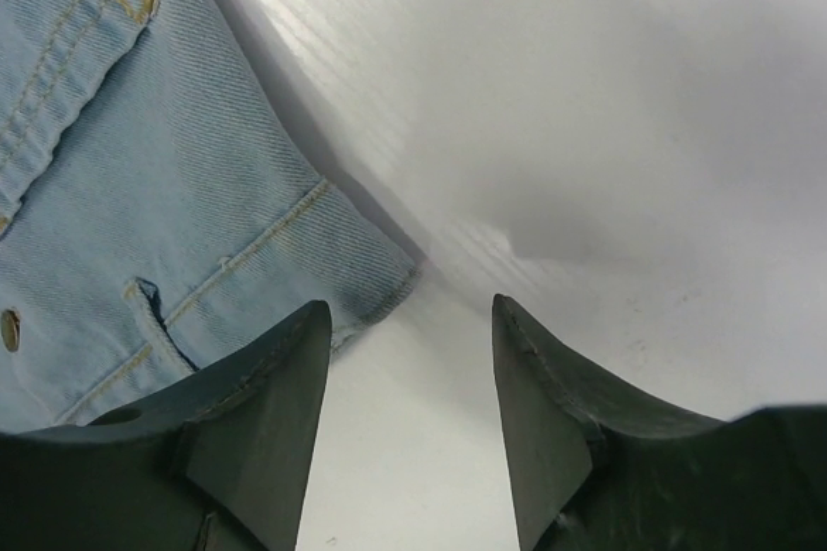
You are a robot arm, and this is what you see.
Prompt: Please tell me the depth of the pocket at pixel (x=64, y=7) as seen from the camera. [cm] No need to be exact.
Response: From where the picture was taken, the pocket at pixel (x=64, y=7) is about 14 centimetres away.

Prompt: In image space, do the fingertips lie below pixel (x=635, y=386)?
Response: No.

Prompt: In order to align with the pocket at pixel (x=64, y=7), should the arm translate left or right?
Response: Relative to the gripper, the pocket at pixel (x=64, y=7) is on the left.

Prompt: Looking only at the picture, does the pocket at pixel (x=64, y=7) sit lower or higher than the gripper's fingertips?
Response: In the picture, the pocket at pixel (x=64, y=7) appears higher than the gripper's fingertips.

